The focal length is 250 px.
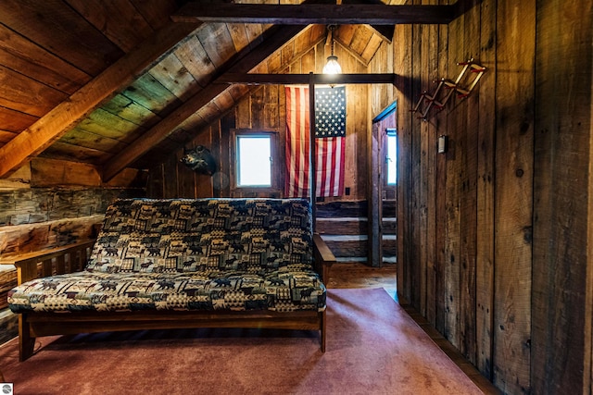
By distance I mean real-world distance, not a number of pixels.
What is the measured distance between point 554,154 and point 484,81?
23.4 inches

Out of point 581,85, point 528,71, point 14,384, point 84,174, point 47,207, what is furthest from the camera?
point 84,174

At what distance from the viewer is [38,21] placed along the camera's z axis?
4.27 ft

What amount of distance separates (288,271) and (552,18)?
189 cm

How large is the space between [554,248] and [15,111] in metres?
3.02

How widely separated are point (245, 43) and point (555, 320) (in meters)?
3.08

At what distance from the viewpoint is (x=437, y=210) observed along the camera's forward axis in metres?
1.85

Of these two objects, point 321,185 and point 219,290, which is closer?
point 219,290

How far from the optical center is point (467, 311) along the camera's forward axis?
60.6 inches

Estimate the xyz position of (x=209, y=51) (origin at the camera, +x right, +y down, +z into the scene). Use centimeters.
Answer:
(-81, -136, 233)

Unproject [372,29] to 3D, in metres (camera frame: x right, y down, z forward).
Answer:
(0.83, -1.86, 2.76)

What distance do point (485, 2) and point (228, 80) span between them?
2.11 meters

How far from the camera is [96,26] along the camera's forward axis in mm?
1481

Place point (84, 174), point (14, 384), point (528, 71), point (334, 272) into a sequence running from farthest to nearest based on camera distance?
point (334, 272) > point (84, 174) > point (14, 384) > point (528, 71)

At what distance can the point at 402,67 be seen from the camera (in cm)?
243

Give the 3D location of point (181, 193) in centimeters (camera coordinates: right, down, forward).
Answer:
(-178, -6, 385)

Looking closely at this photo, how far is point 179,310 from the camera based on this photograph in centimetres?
153

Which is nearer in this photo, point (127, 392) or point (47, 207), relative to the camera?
point (127, 392)

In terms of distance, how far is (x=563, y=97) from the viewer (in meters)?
0.98

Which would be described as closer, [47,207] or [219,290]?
[219,290]

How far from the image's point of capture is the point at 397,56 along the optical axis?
8.44ft

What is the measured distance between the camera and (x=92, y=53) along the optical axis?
1604 millimetres

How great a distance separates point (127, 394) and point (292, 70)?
3.93m
